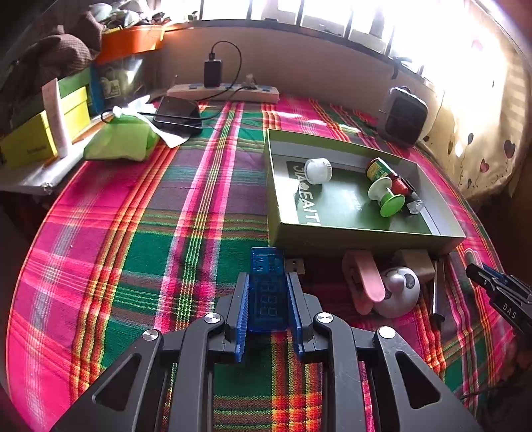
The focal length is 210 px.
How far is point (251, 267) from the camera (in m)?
0.123
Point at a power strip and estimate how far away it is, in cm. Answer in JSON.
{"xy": [222, 92], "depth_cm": 36.0}
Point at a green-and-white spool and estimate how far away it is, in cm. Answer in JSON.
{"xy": [386, 195], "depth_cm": 18.7}
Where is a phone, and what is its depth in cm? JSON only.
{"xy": [177, 113], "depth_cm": 25.8}
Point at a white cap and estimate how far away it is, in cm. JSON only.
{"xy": [317, 169], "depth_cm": 19.4}
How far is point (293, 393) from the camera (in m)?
0.091
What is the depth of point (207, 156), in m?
0.225
